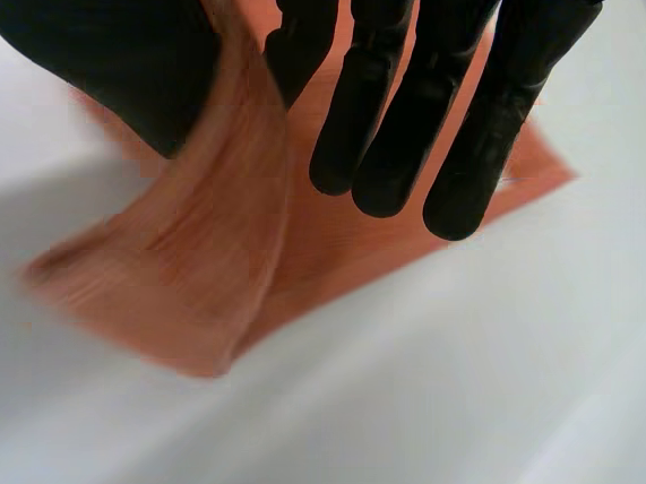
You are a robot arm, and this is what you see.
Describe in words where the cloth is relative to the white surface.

The orange-brown cloth is on top of the white surface.

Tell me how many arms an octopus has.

An octopus has eight arms.

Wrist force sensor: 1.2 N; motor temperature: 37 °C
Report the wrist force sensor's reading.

The wrist force sensor reads 1.2 N.

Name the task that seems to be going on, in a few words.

Folding or handling a cloth

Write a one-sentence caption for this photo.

A black robotic hand reaches over a partly folded, reddish-orange cloth on a white surface.

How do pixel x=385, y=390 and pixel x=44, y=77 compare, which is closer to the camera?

pixel x=44, y=77

